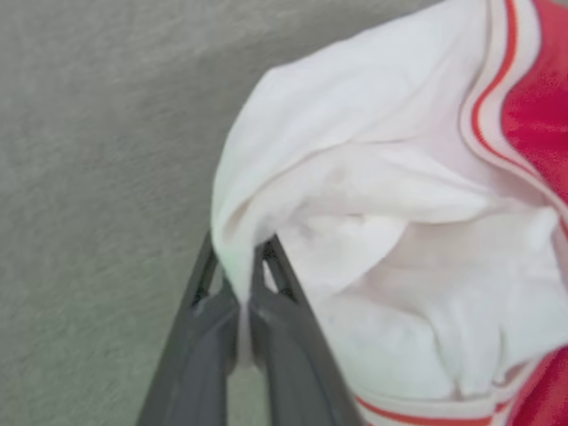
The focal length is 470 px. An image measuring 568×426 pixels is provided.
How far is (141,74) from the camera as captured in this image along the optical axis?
0.186 m

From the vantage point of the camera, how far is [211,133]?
18.4 cm

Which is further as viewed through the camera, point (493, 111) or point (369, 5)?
point (369, 5)

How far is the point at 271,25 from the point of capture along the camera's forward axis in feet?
0.644

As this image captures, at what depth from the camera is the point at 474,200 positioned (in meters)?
0.141

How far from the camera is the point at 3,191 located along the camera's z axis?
0.172m

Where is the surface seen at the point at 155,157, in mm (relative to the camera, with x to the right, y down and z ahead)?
(-50, -22, 180)

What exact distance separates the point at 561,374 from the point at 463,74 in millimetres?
108

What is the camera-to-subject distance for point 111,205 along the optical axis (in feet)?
0.574

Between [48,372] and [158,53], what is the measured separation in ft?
0.427

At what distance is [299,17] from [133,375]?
0.518 feet

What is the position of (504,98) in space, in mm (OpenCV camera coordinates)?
(70, -36, 153)

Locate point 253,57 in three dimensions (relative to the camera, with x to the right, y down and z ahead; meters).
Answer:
(-0.013, -0.064, 0.192)

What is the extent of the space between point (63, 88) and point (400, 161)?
0.444 ft

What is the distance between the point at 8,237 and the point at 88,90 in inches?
2.57

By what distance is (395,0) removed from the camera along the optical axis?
205 mm

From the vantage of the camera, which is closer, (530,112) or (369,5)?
(530,112)

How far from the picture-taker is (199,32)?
0.192 metres

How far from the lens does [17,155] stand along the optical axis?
0.175 meters

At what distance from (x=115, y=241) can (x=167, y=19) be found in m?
0.095
